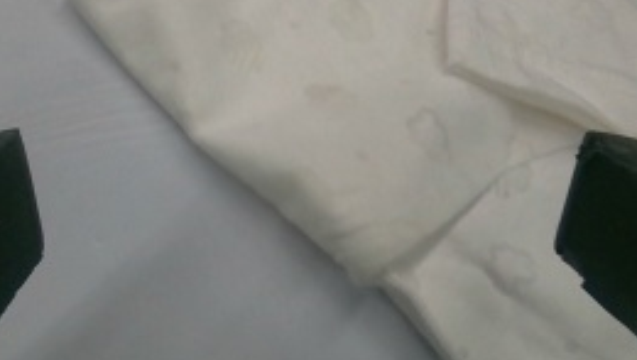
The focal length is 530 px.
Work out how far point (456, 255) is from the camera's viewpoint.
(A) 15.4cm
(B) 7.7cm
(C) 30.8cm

A

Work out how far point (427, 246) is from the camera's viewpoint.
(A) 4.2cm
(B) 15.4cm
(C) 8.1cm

B

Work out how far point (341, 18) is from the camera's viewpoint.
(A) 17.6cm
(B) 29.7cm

A

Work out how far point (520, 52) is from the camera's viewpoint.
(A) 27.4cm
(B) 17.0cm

B

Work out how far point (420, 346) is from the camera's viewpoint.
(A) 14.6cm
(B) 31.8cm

A

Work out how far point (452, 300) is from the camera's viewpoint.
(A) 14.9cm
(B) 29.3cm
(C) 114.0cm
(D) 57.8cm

A

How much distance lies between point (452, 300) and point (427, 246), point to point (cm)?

1.6cm.

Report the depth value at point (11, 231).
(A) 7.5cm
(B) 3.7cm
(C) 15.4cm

A

